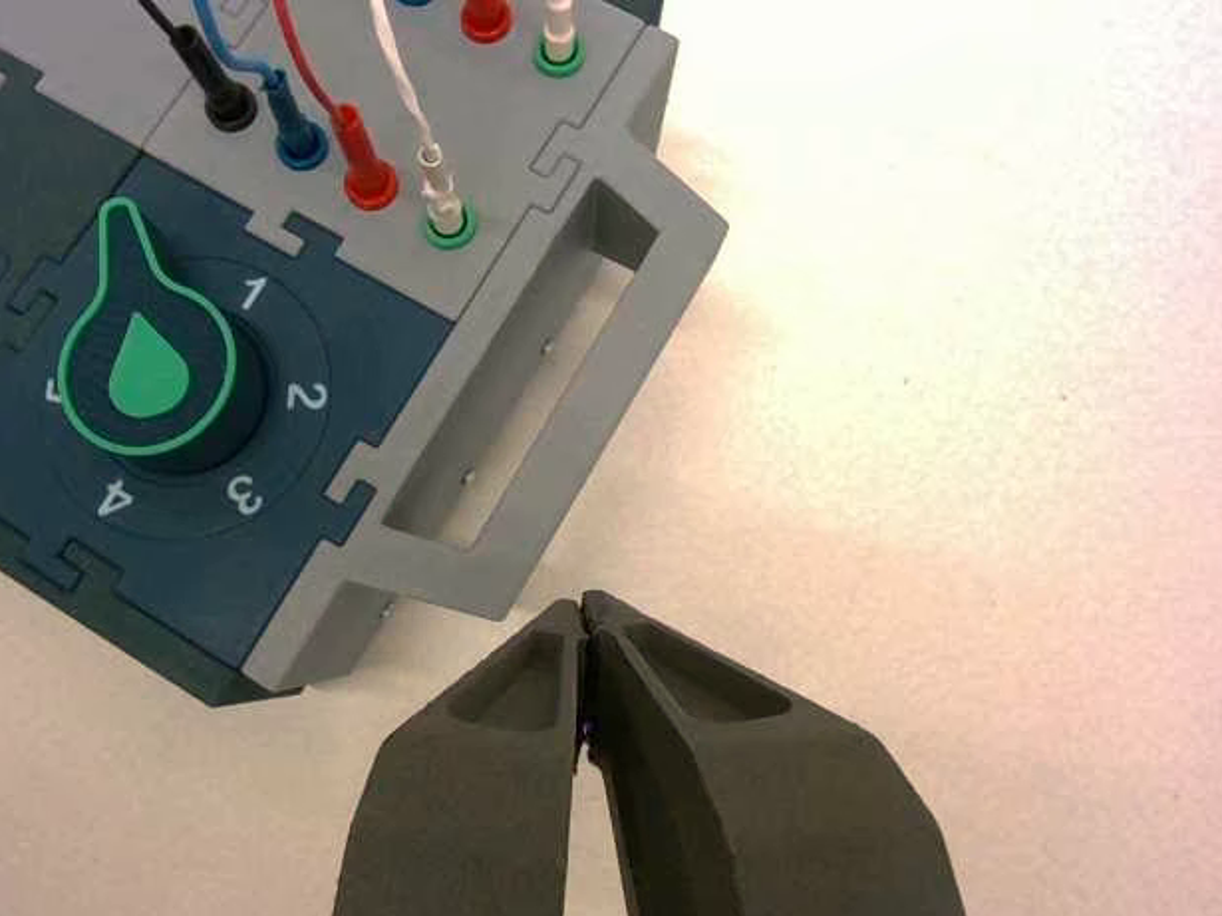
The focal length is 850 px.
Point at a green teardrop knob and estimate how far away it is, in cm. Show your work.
Pixel: (157, 362)
Opposite edges: (66, 416), (205, 297)
Size in pixels = √((205 - 66)² + (416 - 297)²) = 183 px
Physical size ≈ 4.1 cm
Depth = focal length · physical size / size in pixels = 850 · 4.1 / 183 = 19.0 cm
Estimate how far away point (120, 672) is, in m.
0.285
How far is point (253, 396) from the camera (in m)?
0.200
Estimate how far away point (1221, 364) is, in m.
0.294
